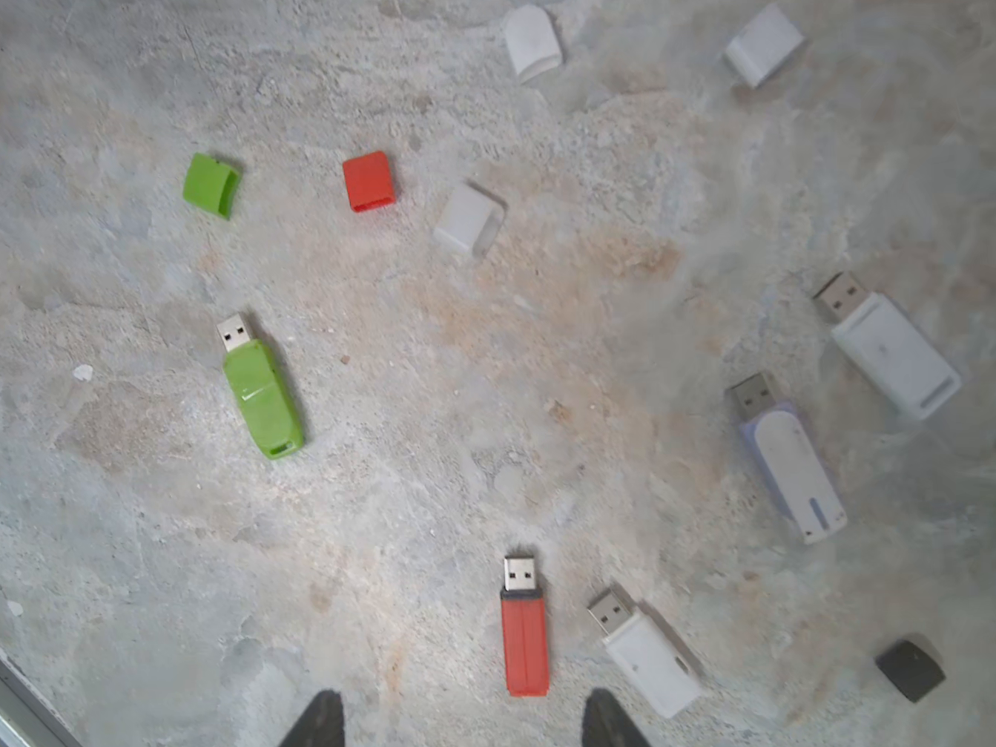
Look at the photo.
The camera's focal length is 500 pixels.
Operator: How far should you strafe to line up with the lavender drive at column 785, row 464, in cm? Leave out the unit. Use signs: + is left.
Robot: -11.5
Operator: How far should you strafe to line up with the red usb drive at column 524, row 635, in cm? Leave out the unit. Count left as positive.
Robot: -2.4
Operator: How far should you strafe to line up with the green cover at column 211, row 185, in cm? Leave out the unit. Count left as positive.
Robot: 10.1
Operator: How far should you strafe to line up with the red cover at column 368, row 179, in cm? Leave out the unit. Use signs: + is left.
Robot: 3.8
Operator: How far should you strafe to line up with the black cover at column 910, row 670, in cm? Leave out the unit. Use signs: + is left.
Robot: -16.4
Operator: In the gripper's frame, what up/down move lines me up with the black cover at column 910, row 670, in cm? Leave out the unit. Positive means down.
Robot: 6.9
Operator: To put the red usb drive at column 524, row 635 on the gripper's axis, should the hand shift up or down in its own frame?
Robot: down
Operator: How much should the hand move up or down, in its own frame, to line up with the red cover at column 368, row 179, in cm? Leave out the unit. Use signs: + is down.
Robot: -8.1
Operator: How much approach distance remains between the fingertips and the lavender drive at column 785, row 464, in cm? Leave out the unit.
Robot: 9.3
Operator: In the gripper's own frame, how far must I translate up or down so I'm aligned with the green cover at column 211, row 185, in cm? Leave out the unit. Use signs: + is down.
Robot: -7.9
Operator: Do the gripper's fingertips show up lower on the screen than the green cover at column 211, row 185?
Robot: yes
